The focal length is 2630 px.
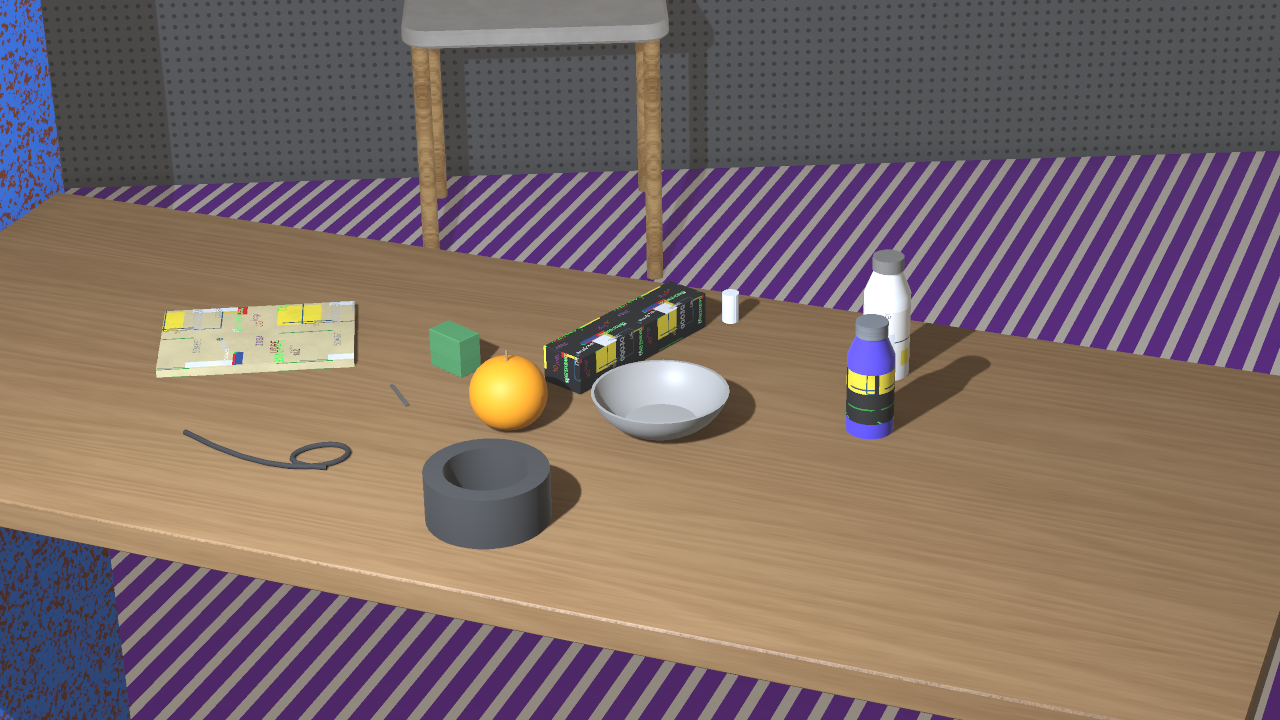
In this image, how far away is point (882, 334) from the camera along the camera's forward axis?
2.386 m

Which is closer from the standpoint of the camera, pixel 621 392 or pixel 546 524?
pixel 546 524

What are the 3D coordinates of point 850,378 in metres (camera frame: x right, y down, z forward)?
(0.193, 0.017, 2.408)

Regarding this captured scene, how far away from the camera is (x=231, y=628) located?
3541 millimetres

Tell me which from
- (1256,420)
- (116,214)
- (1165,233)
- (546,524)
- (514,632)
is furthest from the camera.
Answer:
(1165,233)

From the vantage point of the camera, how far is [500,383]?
2412 mm

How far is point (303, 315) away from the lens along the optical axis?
265.7 cm

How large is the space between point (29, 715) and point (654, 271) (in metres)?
1.692

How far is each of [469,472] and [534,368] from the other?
5.90 inches

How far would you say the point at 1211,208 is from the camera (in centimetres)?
473.4

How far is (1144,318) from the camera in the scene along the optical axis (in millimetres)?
4338

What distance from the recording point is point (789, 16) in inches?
189.37

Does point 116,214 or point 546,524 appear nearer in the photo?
point 546,524

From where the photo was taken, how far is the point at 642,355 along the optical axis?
101.17 inches

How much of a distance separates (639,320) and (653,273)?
193.6 cm

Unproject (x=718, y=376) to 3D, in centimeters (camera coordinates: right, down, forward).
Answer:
(7.4, 1.5, 246.4)

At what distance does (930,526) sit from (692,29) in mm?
2646
